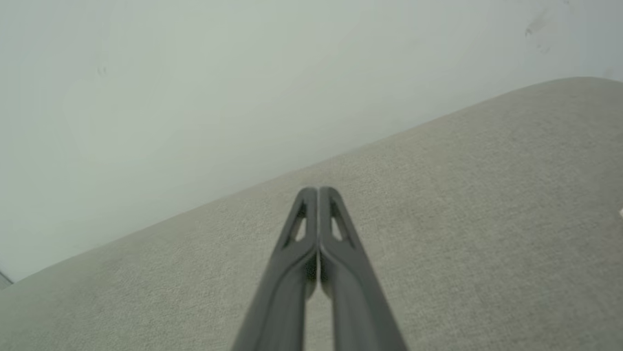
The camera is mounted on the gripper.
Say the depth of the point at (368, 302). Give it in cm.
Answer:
Depth: 6.6cm.
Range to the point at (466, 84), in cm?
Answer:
Looks like 62.6cm.
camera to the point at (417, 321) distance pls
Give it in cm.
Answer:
I'd estimate 21.5cm.
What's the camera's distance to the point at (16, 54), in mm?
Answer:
I'd say 621mm.
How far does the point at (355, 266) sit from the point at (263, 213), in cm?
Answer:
It comes to 34.6cm.
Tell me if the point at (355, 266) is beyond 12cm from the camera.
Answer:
Nope.
